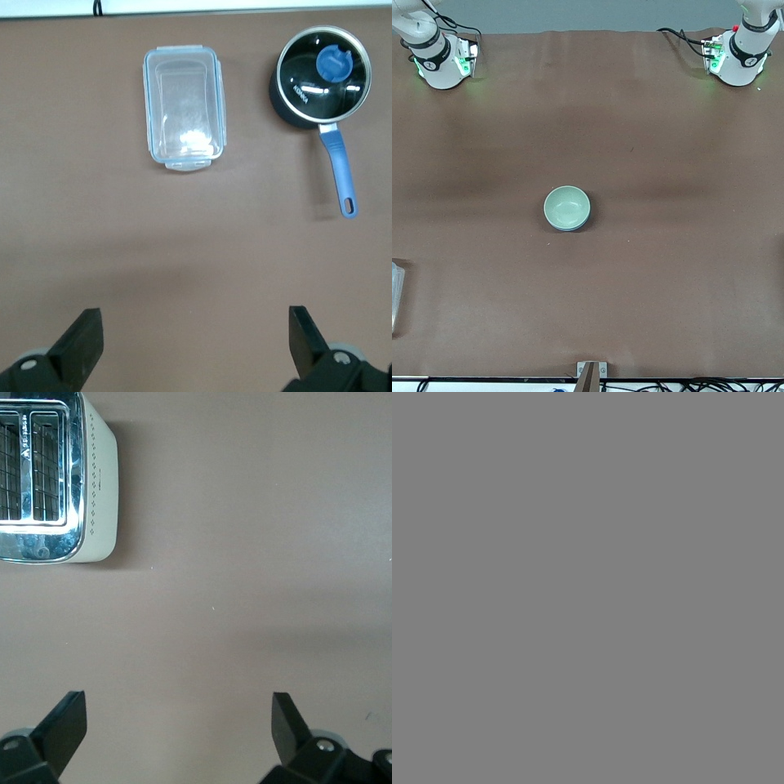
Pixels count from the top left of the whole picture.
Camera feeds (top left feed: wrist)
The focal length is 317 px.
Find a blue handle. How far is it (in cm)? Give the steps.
Pixel: (334, 64)
Edge pixels: (334, 44), (334, 82)
Size in the image = 82 - 44 = 38 px
Physical size ≈ 6.7 cm
Depth = focal length · physical size / size in the image = 317 · 6.7 / 38 = 55.9 cm
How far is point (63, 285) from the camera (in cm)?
62.9
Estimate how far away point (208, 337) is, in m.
0.643
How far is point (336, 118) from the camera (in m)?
0.550
